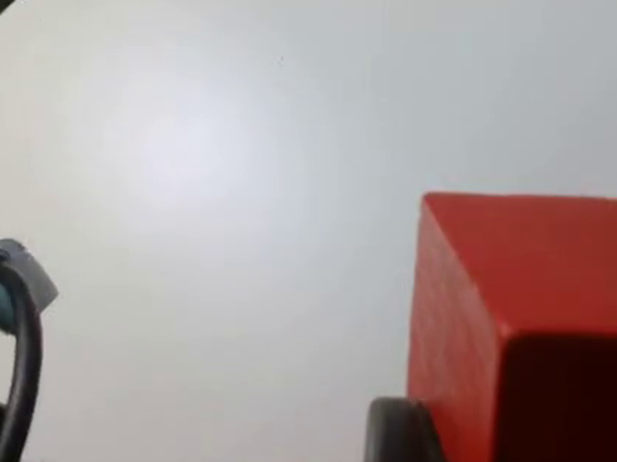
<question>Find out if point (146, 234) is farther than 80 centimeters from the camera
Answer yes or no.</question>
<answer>no</answer>
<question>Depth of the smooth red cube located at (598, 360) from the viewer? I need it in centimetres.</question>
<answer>around 8.1 centimeters</answer>
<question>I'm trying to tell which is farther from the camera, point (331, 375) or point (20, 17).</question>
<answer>point (20, 17)</answer>
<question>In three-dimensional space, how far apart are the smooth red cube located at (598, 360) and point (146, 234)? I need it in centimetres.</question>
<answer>around 49.9 centimeters</answer>
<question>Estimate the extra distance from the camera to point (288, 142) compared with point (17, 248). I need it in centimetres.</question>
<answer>around 24.4 centimeters</answer>
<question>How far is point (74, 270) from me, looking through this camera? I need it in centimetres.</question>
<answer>around 56.7 centimeters</answer>
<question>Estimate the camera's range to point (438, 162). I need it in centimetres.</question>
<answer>around 52.8 centimeters</answer>
